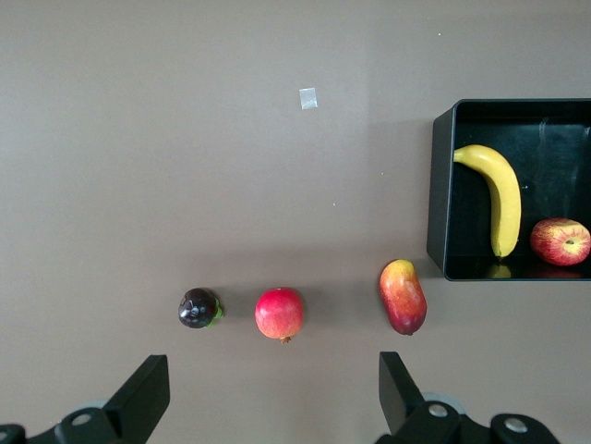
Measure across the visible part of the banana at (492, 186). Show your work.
Real size ≈ 16.3 cm
Edges: (474, 144), (516, 241)
Size in pixels = √((516 − 474)² + (241 − 144)²) = 106 px
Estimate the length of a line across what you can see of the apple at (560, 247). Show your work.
Real size ≈ 7.0 cm
Edges: (560, 217), (560, 265)
Size in pixels = 265 − 217 = 48 px
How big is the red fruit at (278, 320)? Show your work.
Real size ≈ 7.7 cm
Edges: (278, 288), (278, 339)
Size in pixels = 339 − 288 = 51 px
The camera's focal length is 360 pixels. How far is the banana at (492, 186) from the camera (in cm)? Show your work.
Distance from the camera = focal length × real size / size in pixels = 360 × 16.3 / 106 = 55.4 cm
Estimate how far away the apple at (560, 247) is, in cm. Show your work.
Distance from the camera = focal length × real size / size in pixels = 360 × 7.0 / 48 = 52.5 cm
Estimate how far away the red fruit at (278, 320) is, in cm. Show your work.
Distance from the camera = focal length × real size / size in pixels = 360 × 7.7 / 51 = 54.4 cm
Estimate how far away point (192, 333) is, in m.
0.616
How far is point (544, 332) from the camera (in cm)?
60.5
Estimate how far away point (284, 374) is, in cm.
62.6
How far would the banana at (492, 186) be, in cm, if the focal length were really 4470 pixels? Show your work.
Distance from the camera = focal length × real size / size in pixels = 4470 × 16.3 / 106 = 687.4 cm
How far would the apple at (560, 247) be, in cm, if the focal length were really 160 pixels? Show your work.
Distance from the camera = focal length × real size / size in pixels = 160 × 7.0 / 48 = 23.3 cm
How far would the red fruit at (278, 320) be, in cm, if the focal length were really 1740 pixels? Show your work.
Distance from the camera = focal length × real size / size in pixels = 1740 × 7.7 / 51 = 262.7 cm
